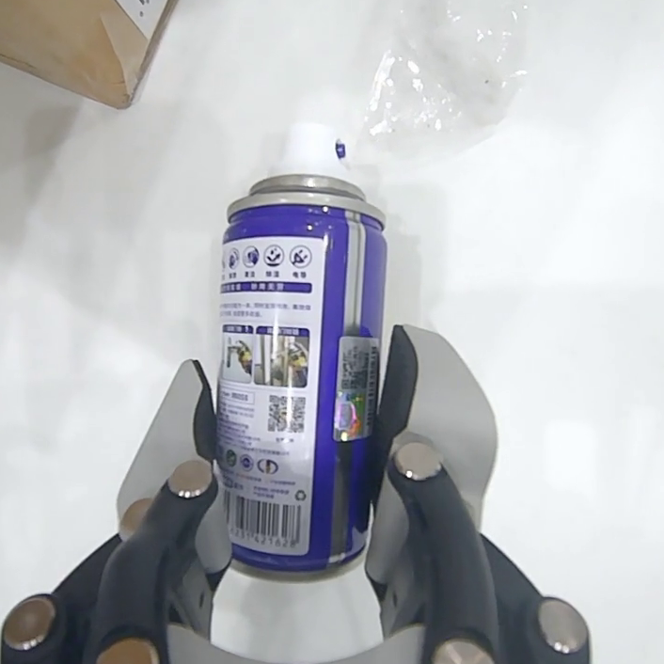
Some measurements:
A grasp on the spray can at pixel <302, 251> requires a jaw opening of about 3.5 cm.
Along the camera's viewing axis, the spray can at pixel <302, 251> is 9.3 cm out.
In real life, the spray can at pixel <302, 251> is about 9.9 cm long.
